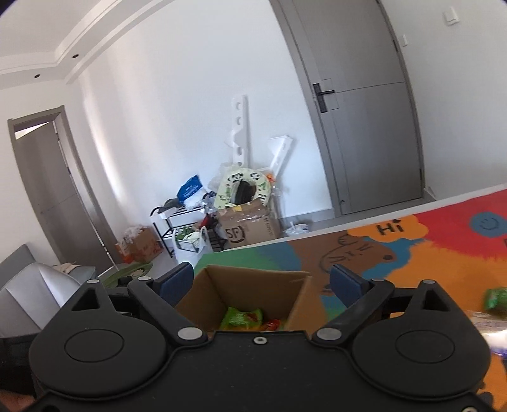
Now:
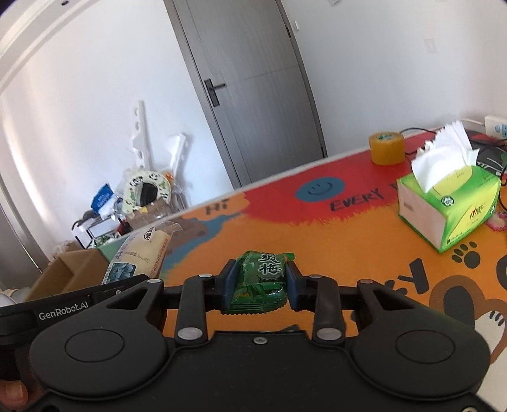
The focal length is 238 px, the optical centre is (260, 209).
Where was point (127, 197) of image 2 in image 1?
[222, 192]
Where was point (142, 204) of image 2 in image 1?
[236, 202]
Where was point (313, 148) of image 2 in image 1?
[412, 169]
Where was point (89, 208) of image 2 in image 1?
[174, 197]
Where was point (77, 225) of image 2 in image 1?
[157, 212]
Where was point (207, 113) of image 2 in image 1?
[314, 118]
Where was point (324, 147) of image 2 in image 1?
[422, 169]
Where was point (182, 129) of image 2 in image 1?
[287, 131]
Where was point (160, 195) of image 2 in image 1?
[258, 195]
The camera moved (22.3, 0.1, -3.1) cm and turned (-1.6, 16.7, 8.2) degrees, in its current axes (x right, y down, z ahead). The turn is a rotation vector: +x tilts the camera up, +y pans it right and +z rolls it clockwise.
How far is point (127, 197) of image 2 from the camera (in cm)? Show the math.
In image 1: (222, 192)
Lens distortion: too large to triangulate
Depth: about 154.6 cm
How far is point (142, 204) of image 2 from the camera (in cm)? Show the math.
In image 1: (236, 202)
Lens distortion: too large to triangulate
Depth: about 165.3 cm
